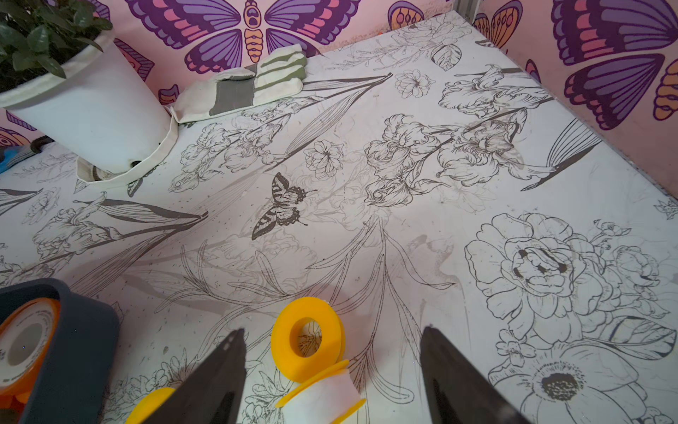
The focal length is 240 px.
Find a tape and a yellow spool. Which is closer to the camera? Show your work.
Tape: pixel (326, 401), depth ≈ 14.7 cm
Yellow spool: pixel (307, 310), depth ≈ 20.3 cm
Depths: 14.7 < 20.3
Closer: tape
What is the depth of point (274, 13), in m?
0.425
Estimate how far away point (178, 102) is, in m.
0.439
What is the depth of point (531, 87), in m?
0.310
